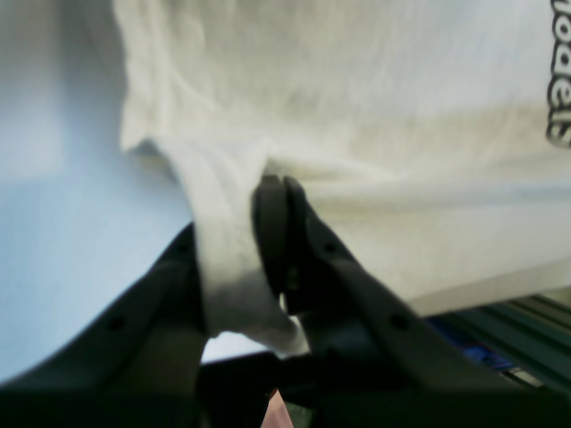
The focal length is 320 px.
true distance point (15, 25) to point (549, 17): 251 millimeters
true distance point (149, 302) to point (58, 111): 96 millimeters
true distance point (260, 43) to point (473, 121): 120 millimeters
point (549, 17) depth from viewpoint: 181 millimeters
